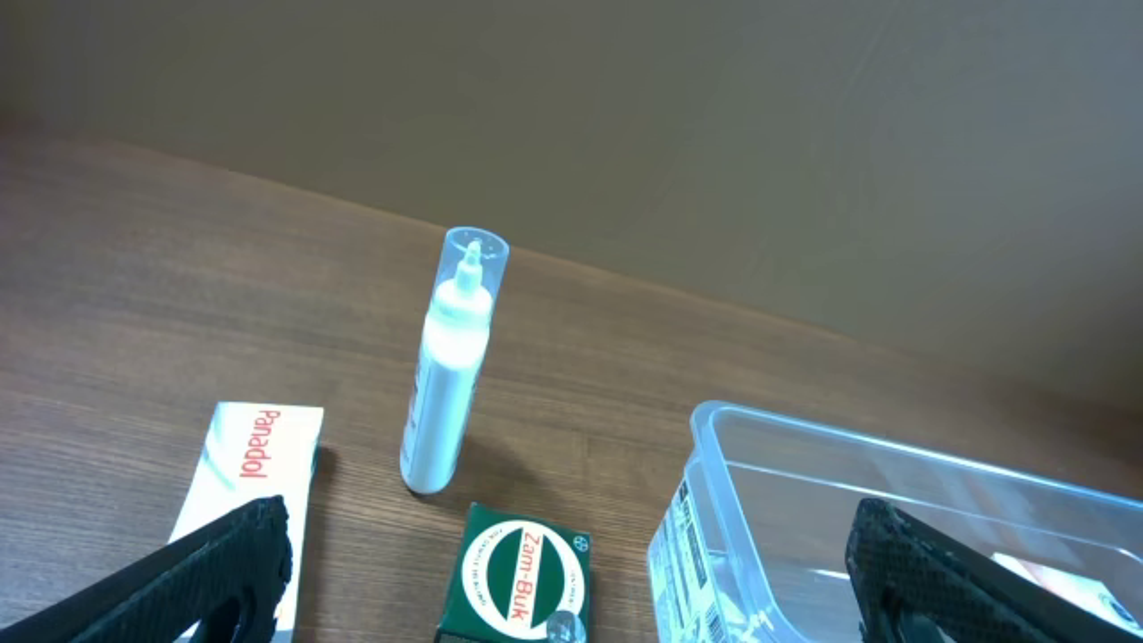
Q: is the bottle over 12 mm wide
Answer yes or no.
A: yes
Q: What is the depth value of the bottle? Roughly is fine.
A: I'd estimate 262 mm.
